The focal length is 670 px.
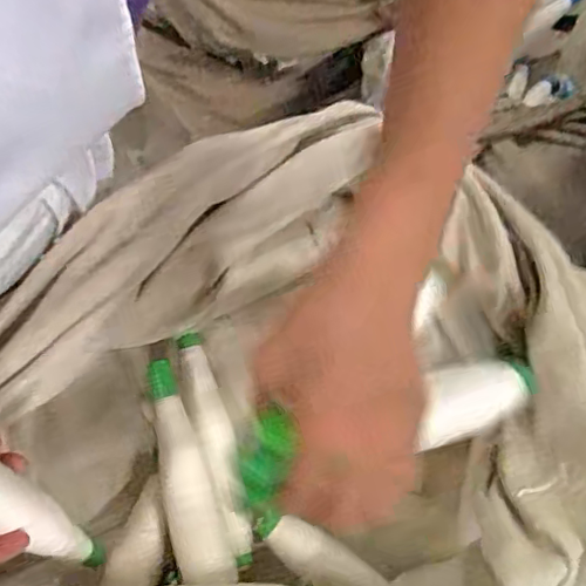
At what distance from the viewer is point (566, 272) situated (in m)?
0.524

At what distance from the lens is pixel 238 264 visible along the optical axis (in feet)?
1.657

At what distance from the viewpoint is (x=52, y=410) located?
50.3 centimetres

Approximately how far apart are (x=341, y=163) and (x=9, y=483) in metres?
0.324

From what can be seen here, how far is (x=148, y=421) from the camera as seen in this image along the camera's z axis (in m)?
0.510

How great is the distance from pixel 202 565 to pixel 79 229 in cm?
24.7

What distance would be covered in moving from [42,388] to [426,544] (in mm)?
322

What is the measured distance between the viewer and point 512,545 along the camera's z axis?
0.435 m

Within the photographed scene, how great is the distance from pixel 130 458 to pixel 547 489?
1.003 ft

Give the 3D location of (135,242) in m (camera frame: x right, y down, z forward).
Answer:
(-0.109, -0.030, 0.457)

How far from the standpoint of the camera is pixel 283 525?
494mm

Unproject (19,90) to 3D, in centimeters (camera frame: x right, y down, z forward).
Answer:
(-9.4, -6.6, 23.3)

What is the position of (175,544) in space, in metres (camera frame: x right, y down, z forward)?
(-0.085, 0.180, 0.448)

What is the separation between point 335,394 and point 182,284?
217 millimetres

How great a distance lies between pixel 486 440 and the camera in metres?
0.515

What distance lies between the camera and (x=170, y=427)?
48.2 cm

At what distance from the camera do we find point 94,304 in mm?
439
